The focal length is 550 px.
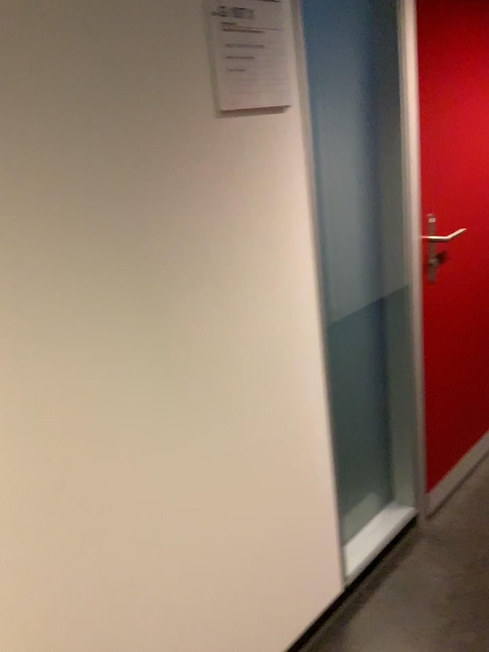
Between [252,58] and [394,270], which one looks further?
[394,270]

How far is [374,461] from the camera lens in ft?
6.39

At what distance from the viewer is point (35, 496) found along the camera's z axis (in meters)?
0.93

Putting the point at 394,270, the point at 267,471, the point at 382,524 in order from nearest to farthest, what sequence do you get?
the point at 267,471 < the point at 394,270 < the point at 382,524

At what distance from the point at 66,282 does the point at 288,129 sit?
0.65 m

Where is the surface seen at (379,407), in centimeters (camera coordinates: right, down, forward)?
(48, 31, 191)

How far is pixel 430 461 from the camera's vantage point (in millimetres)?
2127

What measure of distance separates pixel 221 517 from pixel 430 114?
1.37 meters

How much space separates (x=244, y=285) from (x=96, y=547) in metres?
0.61

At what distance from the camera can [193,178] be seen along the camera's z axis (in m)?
1.08

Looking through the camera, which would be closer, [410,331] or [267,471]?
[267,471]

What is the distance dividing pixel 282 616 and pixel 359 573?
1.31 feet

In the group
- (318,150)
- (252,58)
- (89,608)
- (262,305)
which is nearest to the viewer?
(89,608)

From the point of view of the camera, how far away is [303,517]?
151 cm

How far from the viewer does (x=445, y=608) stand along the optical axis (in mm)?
1680

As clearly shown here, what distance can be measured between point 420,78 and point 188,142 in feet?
3.13

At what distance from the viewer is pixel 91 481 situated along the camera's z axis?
1001 mm

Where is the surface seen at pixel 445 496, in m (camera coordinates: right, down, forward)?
(0.81, 0.71, 2.18)

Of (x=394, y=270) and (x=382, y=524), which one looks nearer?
(x=394, y=270)

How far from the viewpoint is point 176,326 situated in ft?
3.60

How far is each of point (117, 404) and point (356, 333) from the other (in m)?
0.99

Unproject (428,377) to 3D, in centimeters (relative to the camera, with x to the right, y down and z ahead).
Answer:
(68, 21, 201)

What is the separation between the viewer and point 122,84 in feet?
3.07
